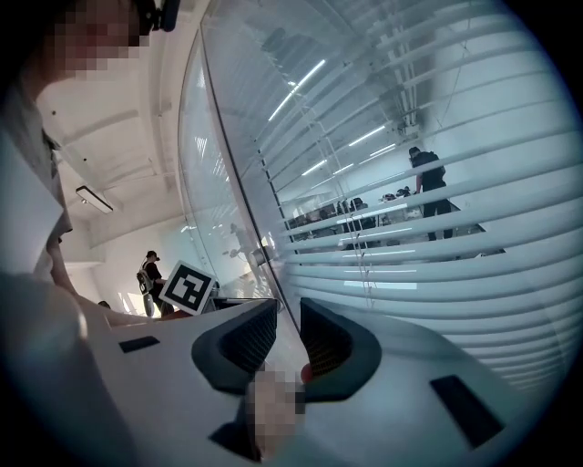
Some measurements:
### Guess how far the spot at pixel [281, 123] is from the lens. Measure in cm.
around 16.1 cm

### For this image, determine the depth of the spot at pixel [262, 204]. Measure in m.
around 0.242 m

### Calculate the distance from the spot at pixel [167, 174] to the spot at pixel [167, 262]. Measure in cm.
around 242.1 cm

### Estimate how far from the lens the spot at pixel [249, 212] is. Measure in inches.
around 9.8 in

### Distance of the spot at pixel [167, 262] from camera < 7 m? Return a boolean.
true

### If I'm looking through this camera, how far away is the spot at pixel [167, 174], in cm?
around 273.8 cm

